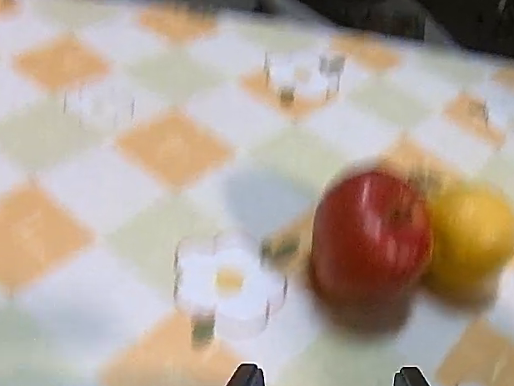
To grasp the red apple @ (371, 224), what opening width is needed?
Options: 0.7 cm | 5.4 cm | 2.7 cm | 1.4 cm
5.4 cm
